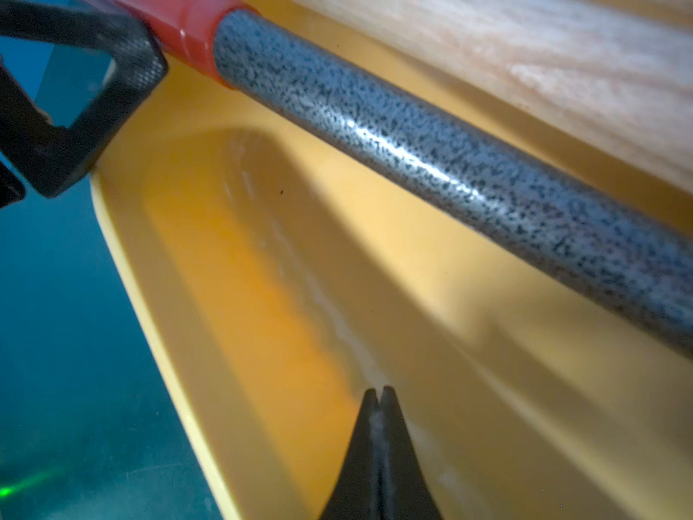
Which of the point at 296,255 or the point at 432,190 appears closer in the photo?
the point at 432,190

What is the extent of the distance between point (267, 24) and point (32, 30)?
0.078 meters

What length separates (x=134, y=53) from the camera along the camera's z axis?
101mm

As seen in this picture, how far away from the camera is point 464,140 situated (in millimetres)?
70

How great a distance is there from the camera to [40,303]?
13.49 inches

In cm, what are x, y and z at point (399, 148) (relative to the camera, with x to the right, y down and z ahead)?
(1.4, -2.8, 7.6)

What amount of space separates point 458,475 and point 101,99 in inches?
7.47

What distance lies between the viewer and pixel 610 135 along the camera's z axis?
0.064m

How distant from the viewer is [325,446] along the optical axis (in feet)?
0.368

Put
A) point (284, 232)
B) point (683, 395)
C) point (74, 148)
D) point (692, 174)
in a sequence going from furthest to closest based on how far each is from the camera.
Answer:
point (284, 232) → point (74, 148) → point (683, 395) → point (692, 174)

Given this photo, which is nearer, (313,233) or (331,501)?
(331,501)

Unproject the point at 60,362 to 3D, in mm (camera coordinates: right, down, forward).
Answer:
(-273, 91, 309)

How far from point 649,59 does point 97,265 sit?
0.375m

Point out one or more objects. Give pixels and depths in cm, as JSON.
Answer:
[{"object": "speckled dark shaft", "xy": [453, 180], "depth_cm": 7.0}]

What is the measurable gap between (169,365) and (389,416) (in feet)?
0.253

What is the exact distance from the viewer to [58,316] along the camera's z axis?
31.8 centimetres

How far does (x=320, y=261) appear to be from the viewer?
0.510 ft

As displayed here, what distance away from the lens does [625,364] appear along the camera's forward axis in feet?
0.297
